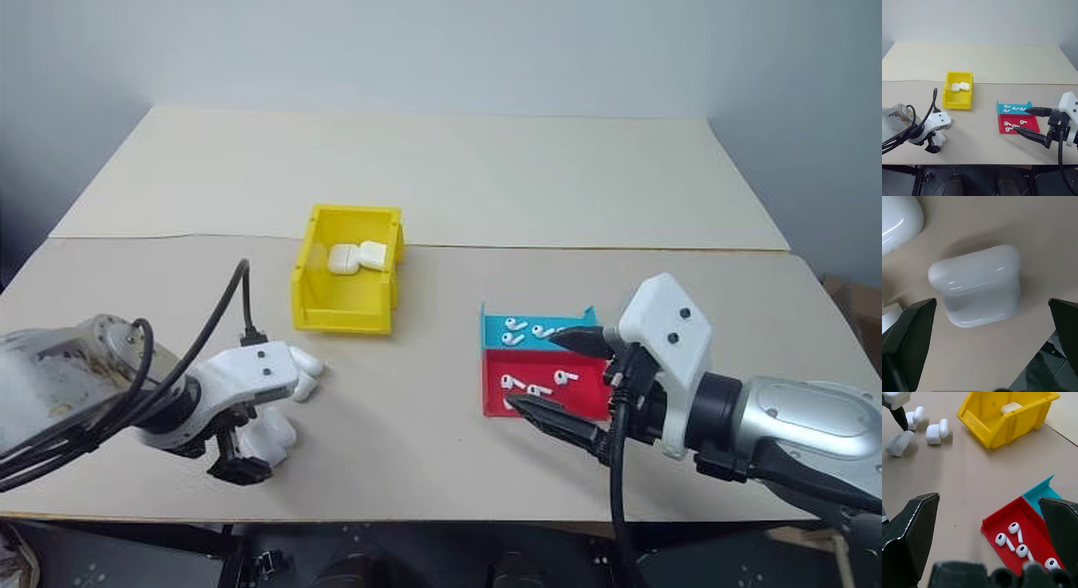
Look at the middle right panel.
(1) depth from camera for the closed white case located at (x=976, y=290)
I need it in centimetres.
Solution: 10.1
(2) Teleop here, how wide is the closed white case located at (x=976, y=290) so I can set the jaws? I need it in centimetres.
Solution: 4.8
